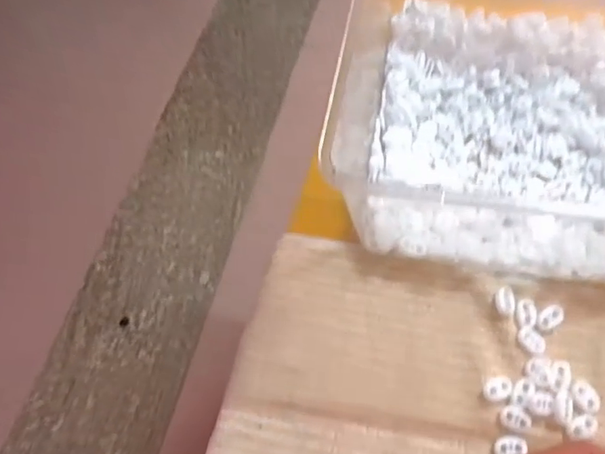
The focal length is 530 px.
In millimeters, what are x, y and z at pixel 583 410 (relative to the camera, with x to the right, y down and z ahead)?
(197, 129, 347)

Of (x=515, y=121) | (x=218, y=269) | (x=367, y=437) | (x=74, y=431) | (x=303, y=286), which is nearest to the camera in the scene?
(x=367, y=437)

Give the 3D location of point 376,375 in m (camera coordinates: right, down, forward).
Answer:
(0.054, 0.108, 0.380)

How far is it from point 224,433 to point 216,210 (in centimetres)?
72.9

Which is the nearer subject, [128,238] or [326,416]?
[326,416]

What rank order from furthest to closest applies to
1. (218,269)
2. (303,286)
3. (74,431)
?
(218,269)
(74,431)
(303,286)

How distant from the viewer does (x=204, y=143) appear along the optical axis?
114.6 cm

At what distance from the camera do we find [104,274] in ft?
3.375

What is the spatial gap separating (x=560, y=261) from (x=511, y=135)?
128mm

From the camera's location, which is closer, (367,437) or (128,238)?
(367,437)

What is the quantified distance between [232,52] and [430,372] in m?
1.057

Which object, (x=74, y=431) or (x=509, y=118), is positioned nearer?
(x=509, y=118)

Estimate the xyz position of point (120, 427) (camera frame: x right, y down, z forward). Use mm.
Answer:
(-290, 323, 876)

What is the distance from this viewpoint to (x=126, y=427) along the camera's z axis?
87.5cm

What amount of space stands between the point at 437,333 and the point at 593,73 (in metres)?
0.282

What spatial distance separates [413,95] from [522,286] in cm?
19.6

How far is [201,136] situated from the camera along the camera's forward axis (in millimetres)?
1157

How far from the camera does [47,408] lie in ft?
2.954

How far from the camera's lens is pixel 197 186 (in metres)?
1.111

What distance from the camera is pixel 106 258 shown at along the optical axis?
3.430ft

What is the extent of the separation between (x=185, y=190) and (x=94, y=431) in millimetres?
474

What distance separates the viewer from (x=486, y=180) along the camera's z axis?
0.443 meters

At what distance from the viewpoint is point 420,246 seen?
1.311 ft
